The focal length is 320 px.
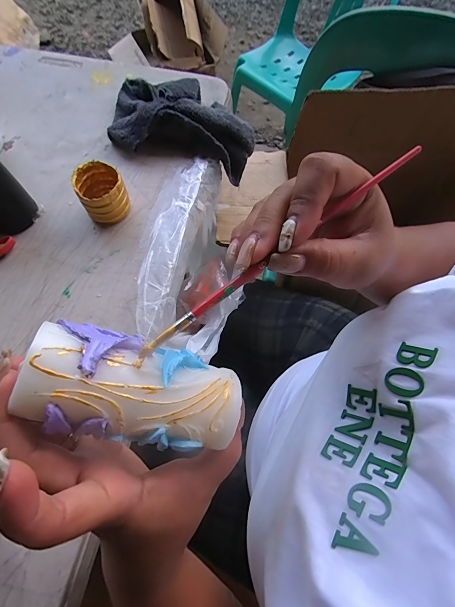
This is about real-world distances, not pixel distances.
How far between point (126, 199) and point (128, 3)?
2572 millimetres

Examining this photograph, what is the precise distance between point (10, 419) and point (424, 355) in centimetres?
23.7

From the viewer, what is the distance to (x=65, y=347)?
14.5 cm

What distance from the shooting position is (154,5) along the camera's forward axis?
1.557m

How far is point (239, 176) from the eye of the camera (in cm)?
49.0

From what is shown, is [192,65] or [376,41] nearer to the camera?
[376,41]

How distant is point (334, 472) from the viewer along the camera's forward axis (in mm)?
202

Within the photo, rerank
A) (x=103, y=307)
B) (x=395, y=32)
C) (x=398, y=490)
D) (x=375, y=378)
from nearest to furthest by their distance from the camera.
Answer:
(x=398, y=490), (x=375, y=378), (x=103, y=307), (x=395, y=32)

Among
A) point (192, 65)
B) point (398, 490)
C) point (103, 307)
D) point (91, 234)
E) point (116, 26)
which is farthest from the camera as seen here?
point (116, 26)

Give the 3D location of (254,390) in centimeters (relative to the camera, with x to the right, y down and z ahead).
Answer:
(4.3, 13.6, 49.4)

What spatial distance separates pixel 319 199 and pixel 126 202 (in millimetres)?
307

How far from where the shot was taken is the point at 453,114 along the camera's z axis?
0.560 m

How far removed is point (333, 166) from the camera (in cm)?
15.3

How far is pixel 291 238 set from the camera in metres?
0.153

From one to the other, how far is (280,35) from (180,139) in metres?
1.113

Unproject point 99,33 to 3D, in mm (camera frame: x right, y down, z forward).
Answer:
(-781, -1647, 1921)

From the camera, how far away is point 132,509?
6.15 inches

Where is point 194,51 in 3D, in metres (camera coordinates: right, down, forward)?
(-0.169, -1.288, 1.609)

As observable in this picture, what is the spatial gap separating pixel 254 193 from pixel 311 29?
2146 millimetres

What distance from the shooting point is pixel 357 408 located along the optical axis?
22.7 centimetres

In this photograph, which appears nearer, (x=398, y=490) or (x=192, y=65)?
(x=398, y=490)

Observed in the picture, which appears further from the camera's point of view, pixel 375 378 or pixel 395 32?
pixel 395 32

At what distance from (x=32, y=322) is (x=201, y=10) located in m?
1.992
